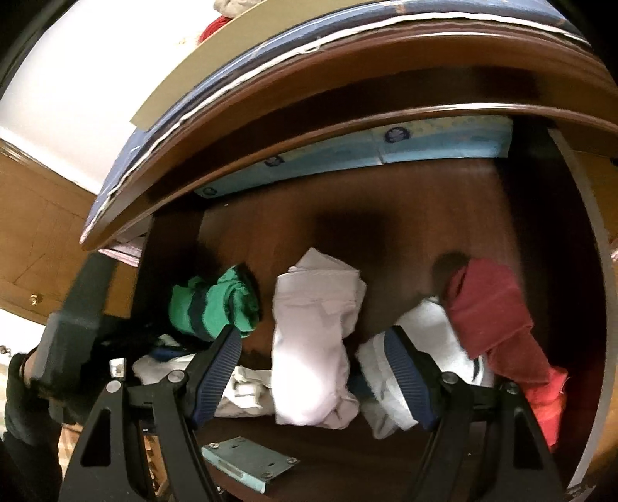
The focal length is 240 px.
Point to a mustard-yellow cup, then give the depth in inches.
The camera can't see the mustard-yellow cup from here.
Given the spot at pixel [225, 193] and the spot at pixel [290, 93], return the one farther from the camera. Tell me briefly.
The spot at pixel [225, 193].
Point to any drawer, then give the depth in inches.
[348, 216], 9 inches
